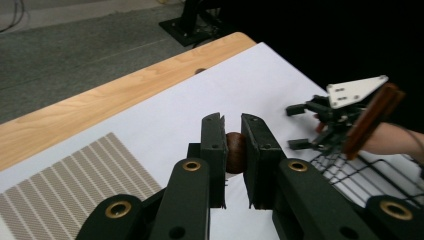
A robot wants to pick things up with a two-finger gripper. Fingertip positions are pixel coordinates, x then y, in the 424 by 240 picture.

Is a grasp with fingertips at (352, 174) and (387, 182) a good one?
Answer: Yes

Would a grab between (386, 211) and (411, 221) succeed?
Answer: No

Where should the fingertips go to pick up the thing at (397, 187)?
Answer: [[361, 179], [383, 186]]

